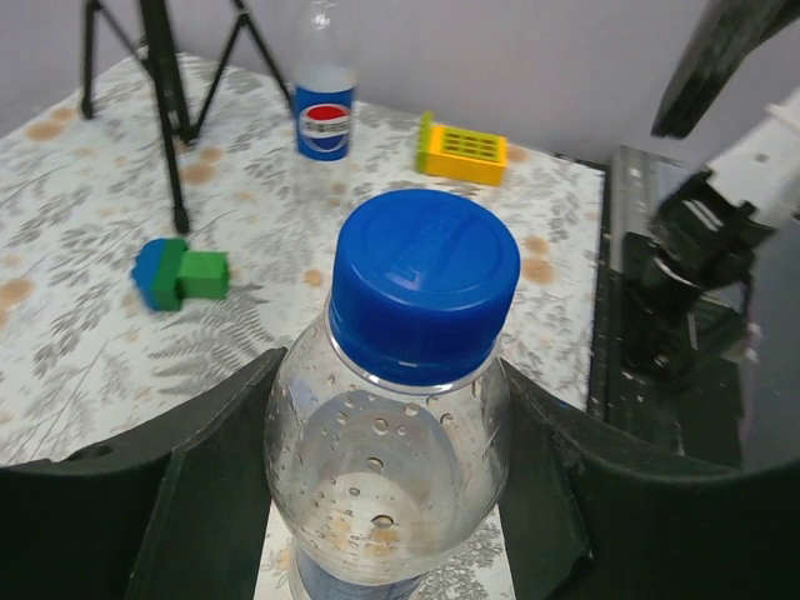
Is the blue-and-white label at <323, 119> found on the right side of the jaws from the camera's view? Nope
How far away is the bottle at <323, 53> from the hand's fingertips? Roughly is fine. 37 centimetres
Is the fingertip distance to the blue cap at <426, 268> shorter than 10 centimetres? Yep
